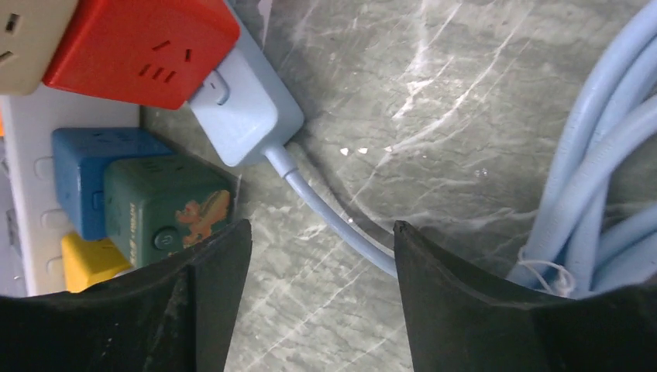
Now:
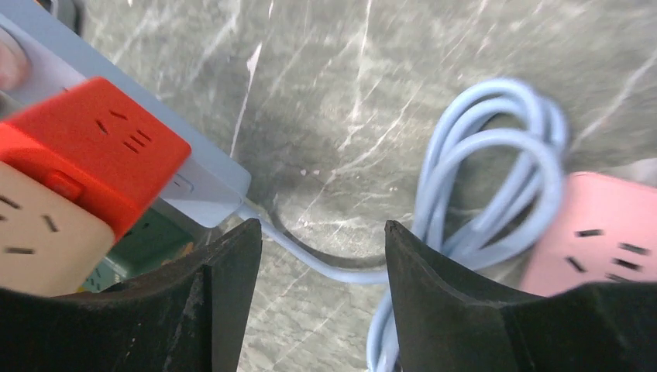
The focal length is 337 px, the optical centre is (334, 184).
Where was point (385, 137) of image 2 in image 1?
[468, 96]
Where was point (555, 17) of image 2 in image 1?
out of view
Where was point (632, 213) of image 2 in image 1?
out of view
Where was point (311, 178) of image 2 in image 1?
[356, 159]
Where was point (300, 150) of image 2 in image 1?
[338, 121]
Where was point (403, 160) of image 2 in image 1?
[497, 129]
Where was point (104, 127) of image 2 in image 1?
moved
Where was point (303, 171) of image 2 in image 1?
[344, 150]
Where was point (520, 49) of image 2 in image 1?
out of view
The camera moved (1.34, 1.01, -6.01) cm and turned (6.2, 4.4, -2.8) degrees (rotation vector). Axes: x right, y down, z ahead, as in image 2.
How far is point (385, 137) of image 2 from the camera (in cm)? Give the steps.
Match in image 1: (468, 96)
Lens distortion: small
With the camera's turn undone = (468, 96) rotated by (-6.2, -4.4, 2.8) degrees = (439, 142)
Disparity in x = 439 - 385 = 54 px
Pixels from centre = 439 - 334 = 105 px
Depth = (focal length * move right - pixels from centre * move ahead) / disparity = (337 * 1.34 - 105 * (-6.01)) / 54 = (451.58 - (-631.05)) / 54 = 1082.63 / 54 = 20.0 cm
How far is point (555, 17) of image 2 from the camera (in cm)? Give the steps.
Match in image 1: out of view, so can't triangulate
Depth ≈ 15.3 cm
